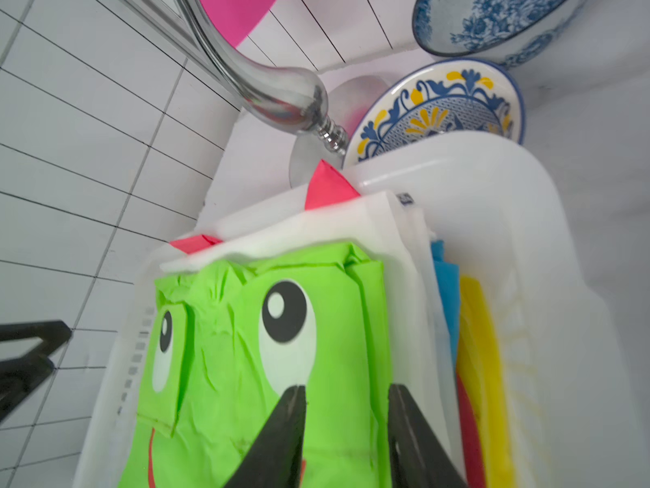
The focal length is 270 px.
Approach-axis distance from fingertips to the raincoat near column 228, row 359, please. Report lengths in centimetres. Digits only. 5.4
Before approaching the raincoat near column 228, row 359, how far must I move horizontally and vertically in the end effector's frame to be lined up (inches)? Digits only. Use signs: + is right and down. [-2.8, 1.7]
